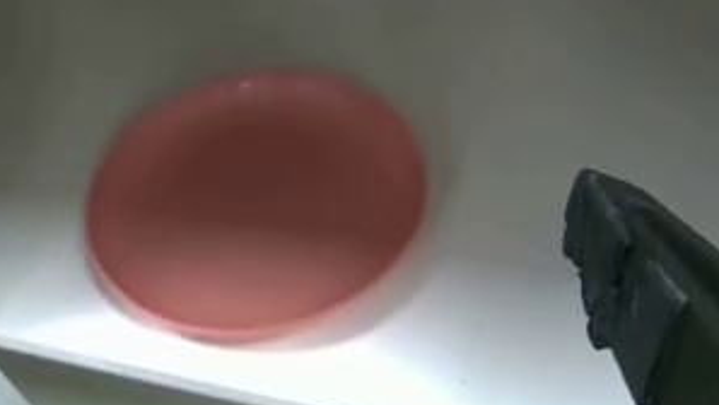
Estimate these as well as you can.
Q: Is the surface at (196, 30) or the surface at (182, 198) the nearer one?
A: The surface at (182, 198).
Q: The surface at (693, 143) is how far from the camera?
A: 37.2 cm.
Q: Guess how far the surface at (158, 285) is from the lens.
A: 33.8 cm.
